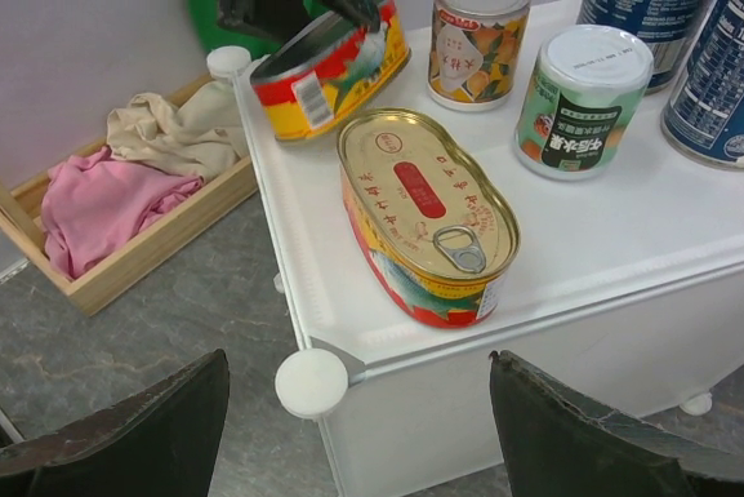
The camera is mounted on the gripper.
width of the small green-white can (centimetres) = 6.2
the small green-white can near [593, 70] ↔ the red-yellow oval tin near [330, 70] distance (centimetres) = 15.4
